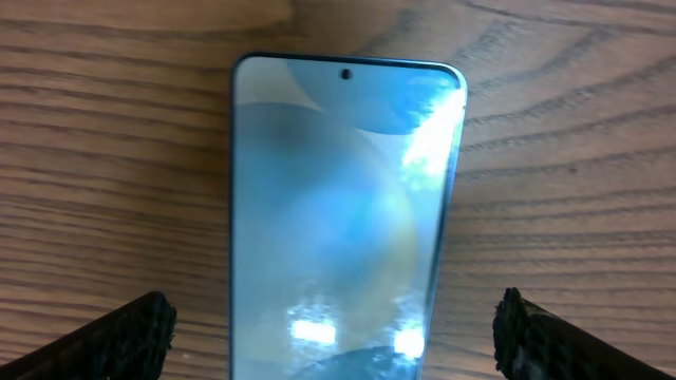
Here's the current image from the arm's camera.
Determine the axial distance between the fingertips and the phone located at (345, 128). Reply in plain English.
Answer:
The axial distance from the jaws to the phone is 38 millimeters.
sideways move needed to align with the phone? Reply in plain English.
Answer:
For the fingers to line up with the phone, the hand should shift 3 millimeters to the right.
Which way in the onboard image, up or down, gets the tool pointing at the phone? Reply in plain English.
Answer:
For the jaws to point directly at the phone, the camera frame direction is up.
